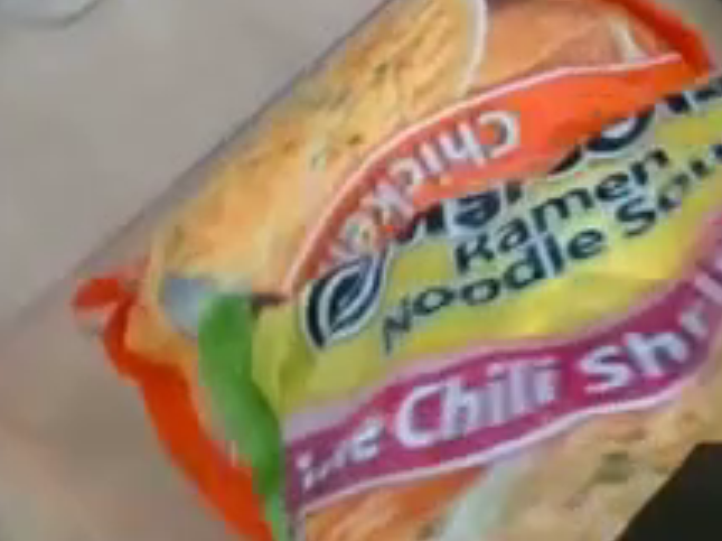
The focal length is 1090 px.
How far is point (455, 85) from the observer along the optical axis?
0.21 m

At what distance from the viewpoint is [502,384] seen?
15.1 cm

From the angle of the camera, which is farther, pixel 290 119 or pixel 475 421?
pixel 290 119

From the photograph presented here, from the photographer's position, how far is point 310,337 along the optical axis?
0.18 m

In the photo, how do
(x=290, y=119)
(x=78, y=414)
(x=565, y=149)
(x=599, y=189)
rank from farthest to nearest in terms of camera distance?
(x=78, y=414), (x=290, y=119), (x=565, y=149), (x=599, y=189)

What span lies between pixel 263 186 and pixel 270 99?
74 mm

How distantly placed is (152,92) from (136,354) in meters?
0.09

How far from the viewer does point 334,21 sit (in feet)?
0.94

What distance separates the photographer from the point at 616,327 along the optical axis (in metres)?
0.15

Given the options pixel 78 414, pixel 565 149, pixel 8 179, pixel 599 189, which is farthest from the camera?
pixel 8 179

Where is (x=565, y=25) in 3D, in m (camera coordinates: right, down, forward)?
(0.040, -0.047, 0.208)

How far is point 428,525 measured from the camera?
0.14 m

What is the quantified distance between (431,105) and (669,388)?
0.292ft

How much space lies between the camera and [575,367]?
146 millimetres

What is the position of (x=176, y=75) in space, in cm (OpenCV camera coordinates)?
(-4.4, -4.9, 29.5)

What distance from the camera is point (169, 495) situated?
254 millimetres

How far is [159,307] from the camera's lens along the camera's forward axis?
0.722ft

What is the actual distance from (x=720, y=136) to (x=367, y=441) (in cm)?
7.0

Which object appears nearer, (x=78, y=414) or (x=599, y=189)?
(x=599, y=189)

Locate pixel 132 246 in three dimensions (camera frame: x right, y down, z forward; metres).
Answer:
(-0.052, -0.005, 0.281)

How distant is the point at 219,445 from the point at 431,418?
63 millimetres

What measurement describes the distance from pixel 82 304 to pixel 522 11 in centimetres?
10.6
